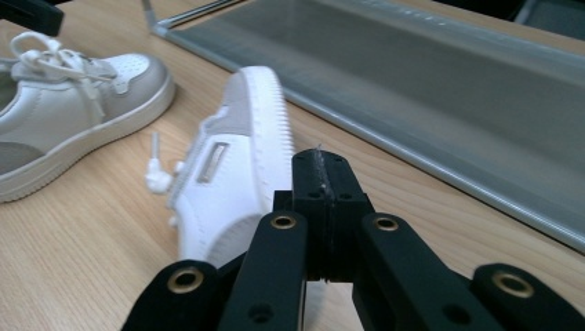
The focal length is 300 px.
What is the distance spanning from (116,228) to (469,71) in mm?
349

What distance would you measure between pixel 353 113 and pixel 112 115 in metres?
0.193

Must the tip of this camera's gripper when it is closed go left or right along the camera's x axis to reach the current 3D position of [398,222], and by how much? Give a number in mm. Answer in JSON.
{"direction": "right", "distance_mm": 17}

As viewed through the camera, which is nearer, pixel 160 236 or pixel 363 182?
pixel 160 236

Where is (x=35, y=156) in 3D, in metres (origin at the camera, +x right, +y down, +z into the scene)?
(-0.167, -0.006, 0.193)

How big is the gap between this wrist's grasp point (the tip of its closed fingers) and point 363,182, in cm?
11.2

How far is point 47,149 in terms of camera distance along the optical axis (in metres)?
0.198

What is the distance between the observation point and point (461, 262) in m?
0.177

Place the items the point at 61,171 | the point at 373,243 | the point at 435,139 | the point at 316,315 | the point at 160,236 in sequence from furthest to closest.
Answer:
the point at 435,139 > the point at 61,171 > the point at 160,236 > the point at 316,315 > the point at 373,243

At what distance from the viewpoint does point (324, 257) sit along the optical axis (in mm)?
81

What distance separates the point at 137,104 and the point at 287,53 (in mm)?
169

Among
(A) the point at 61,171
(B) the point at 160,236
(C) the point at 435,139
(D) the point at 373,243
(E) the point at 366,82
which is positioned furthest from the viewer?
(E) the point at 366,82

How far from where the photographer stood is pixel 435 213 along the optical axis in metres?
0.200

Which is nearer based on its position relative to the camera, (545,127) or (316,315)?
(316,315)

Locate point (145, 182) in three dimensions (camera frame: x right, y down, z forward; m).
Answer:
(-0.101, 0.012, 0.207)

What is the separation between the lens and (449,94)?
28.4 centimetres

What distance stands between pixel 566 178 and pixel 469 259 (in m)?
0.115

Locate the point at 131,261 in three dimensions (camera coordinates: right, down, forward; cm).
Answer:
(-9.2, 5.6, 17.2)

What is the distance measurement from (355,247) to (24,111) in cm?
21.2

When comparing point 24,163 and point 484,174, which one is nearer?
point 24,163

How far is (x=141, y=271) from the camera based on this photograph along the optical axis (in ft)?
0.553

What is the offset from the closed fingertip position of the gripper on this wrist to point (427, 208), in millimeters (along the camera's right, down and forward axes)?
(82, 23, 89)

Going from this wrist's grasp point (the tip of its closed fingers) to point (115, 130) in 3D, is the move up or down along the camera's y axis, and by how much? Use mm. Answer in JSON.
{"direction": "up", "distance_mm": 34}

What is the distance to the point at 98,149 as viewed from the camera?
0.762ft

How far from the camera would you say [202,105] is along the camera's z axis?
27.1cm

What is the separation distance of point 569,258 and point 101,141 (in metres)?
0.325

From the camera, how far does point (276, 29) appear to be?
367 mm
